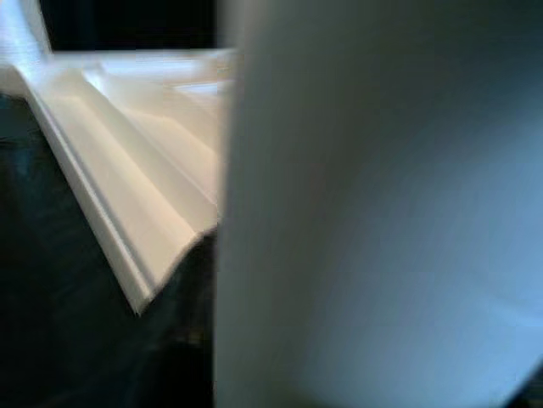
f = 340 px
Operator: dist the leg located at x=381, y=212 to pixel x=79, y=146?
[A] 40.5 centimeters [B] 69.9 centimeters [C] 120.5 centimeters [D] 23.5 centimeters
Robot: [D]
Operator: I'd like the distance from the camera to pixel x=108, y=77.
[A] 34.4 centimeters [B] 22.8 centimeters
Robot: [A]
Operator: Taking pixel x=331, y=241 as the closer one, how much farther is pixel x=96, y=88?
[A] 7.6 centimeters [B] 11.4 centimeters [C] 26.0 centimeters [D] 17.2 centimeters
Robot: [C]
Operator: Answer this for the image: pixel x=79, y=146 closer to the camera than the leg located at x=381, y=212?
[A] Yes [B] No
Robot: [B]
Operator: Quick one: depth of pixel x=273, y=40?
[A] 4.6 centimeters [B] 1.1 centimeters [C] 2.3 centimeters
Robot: [A]
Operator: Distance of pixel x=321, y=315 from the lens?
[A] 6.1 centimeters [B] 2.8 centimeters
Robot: [A]
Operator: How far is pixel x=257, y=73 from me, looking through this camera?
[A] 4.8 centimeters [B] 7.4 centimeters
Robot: [A]
